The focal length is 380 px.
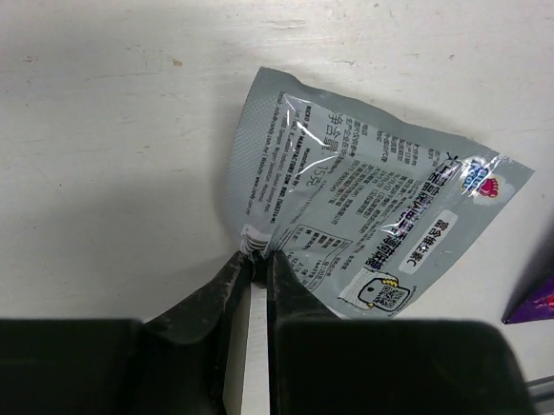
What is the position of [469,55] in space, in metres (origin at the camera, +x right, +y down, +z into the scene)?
(0.070, -0.055, 0.137)

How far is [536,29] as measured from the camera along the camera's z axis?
139mm

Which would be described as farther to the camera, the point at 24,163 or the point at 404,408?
the point at 24,163

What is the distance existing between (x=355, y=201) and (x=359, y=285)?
0.043 meters

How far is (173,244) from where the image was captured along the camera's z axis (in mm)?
139

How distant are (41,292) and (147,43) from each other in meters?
0.097

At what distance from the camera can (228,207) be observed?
0.126 m

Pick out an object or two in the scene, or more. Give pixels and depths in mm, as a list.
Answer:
- silver-grey snack packet (357, 225): 138 mm

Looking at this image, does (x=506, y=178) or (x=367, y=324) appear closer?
(x=367, y=324)

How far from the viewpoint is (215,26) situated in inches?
4.49

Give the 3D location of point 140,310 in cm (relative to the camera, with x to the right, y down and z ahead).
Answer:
(-5.5, 4.2, 14.8)

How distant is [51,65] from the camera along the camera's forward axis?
0.354 feet

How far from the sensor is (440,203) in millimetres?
137

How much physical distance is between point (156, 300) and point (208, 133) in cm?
7.0

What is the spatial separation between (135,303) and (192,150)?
0.066 metres

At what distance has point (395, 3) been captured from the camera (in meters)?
0.123

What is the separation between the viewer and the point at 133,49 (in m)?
0.111

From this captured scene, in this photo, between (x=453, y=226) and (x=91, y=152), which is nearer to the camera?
(x=91, y=152)
